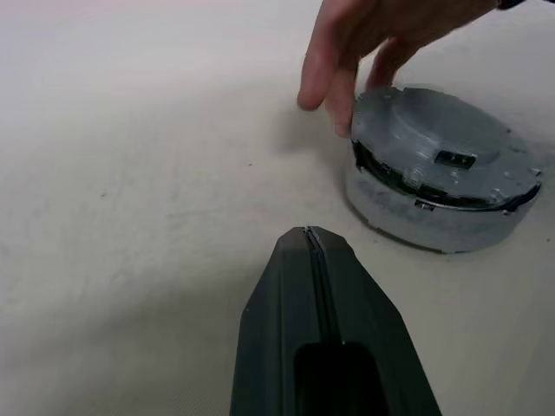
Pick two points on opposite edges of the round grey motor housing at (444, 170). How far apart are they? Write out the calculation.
Actual span ~ 8.0 cm
Edges: (353, 162), (541, 180)
Span in the image = sqrt((541 - 353)**2 + (180 - 162)**2) = 189 px
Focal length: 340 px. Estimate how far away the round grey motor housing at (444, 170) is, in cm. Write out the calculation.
Depth = focal length * actual span / span in the image = 340 * 8.0 / 189 = 14.4 cm
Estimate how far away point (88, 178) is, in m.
0.20
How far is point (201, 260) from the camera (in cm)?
15.8
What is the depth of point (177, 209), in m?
0.18
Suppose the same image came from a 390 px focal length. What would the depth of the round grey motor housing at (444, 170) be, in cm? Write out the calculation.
Depth = focal length * actual span / span in the image = 390 * 8.0 / 189 = 16.5 cm
